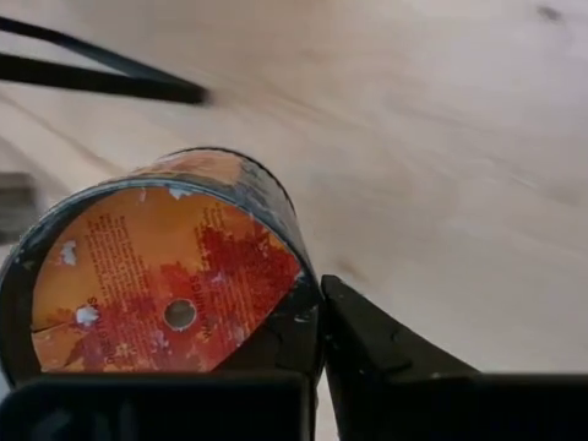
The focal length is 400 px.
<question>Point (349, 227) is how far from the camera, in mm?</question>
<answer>208 mm</answer>
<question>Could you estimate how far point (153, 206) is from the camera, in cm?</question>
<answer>10.1 cm</answer>
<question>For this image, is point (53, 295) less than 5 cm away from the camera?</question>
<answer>nope</answer>
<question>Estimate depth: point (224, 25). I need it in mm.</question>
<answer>235 mm</answer>
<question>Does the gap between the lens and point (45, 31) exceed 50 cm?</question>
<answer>nope</answer>
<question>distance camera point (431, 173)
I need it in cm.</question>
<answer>18.0 cm</answer>
